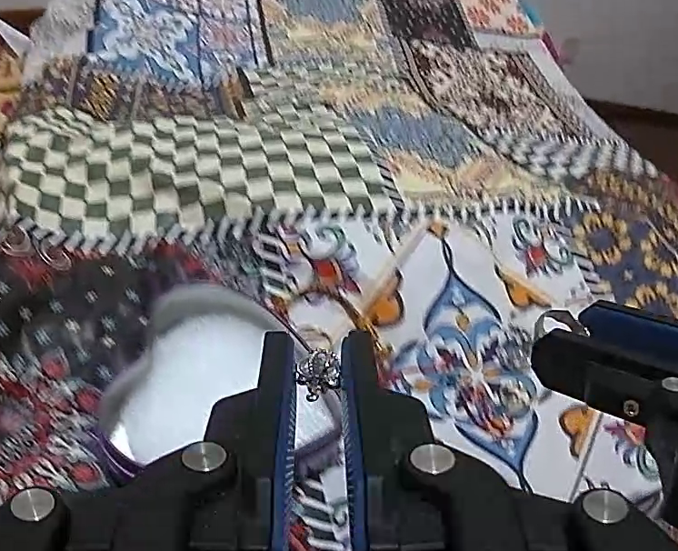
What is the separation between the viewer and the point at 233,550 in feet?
0.23

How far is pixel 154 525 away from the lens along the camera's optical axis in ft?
0.22

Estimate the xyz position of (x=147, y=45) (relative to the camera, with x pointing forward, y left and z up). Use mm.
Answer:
(541, 207, 244)

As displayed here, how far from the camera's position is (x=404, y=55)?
68.2 cm

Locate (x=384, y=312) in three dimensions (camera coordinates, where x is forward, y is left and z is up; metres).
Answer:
(0.298, -0.024, -0.020)

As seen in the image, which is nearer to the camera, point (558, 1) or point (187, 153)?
point (187, 153)

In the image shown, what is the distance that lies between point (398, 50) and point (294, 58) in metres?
0.15

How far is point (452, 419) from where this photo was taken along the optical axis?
26.8cm

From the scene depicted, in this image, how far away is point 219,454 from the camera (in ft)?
0.27

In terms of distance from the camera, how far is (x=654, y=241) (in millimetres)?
335

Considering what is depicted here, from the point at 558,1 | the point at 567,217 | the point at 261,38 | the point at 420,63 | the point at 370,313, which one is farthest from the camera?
the point at 558,1

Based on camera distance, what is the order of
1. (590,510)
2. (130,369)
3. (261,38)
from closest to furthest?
(590,510) → (130,369) → (261,38)

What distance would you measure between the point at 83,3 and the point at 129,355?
0.51 m

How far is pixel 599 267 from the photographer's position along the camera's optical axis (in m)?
0.34

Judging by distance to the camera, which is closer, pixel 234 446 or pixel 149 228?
pixel 234 446

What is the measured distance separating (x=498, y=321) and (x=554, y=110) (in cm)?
47.9

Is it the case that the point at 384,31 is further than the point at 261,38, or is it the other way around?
the point at 384,31

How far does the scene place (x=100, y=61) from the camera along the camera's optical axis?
1.654 feet

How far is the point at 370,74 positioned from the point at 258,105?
0.16 metres

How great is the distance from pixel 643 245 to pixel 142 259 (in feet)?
1.04

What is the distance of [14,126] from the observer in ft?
1.11

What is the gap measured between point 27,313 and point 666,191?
466 mm

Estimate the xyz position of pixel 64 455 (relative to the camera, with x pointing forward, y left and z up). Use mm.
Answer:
(208, 114, -79)
